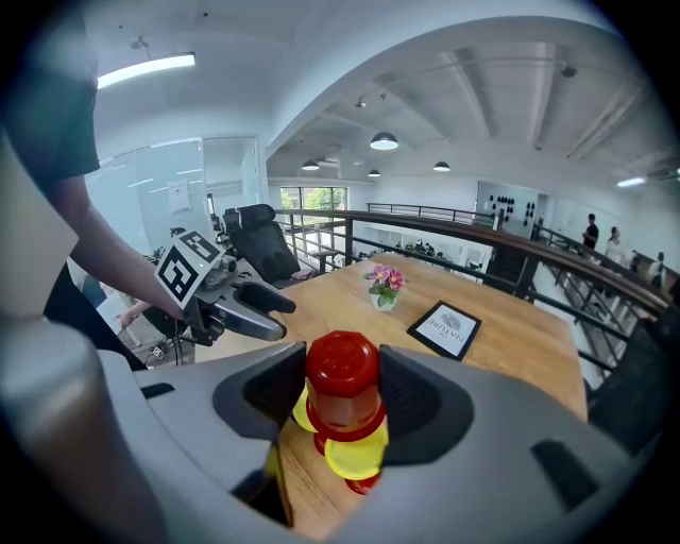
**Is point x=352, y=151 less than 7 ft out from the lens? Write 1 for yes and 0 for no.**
0

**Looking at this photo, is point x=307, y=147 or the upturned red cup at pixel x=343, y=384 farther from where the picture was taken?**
point x=307, y=147

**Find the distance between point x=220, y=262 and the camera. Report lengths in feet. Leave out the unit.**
0.7

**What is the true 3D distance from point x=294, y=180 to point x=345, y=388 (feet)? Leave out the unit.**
19.5

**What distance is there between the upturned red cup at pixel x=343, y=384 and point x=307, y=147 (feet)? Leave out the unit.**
19.9

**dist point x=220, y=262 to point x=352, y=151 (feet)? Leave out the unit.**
21.0

